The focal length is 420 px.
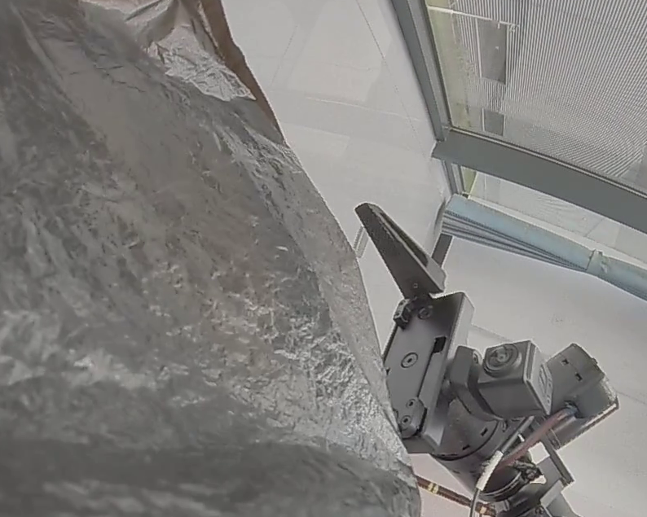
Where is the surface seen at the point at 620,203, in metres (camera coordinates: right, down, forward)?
(1.337, -0.320, 1.704)

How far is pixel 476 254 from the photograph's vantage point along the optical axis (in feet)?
9.311

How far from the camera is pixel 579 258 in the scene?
2.366 m

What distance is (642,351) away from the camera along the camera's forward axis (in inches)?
89.45

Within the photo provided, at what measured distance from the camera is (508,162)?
192.6 centimetres

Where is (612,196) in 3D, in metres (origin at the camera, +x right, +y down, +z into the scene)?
(1.300, -0.351, 1.721)

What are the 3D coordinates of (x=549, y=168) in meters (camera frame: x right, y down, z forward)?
(1.029, -0.461, 1.845)

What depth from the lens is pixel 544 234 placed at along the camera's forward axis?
247.2 cm

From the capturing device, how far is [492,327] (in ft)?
8.865

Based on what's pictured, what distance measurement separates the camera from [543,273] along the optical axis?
2.640 metres

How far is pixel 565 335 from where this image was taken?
8.119ft

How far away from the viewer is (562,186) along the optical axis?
1819 millimetres
